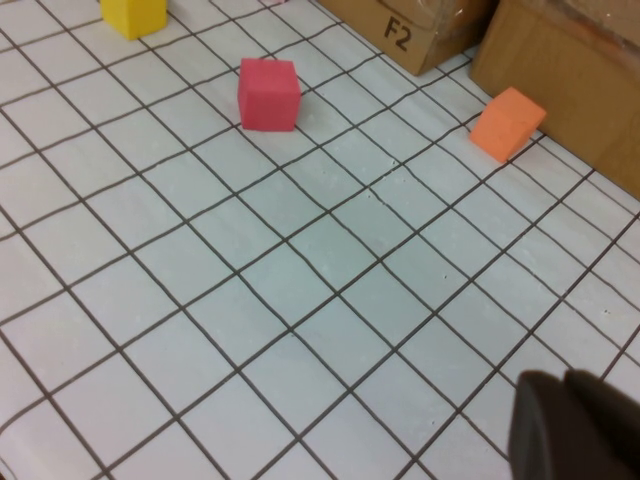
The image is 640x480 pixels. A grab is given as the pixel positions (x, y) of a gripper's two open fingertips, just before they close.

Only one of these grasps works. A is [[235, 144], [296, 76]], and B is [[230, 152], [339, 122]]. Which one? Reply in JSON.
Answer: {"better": "A", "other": "slips"}

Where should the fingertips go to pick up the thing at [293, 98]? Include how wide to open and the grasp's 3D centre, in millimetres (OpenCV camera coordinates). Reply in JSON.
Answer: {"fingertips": [[222, 104], [304, 107]], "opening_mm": 59, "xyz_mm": [-38, -104, 429]}

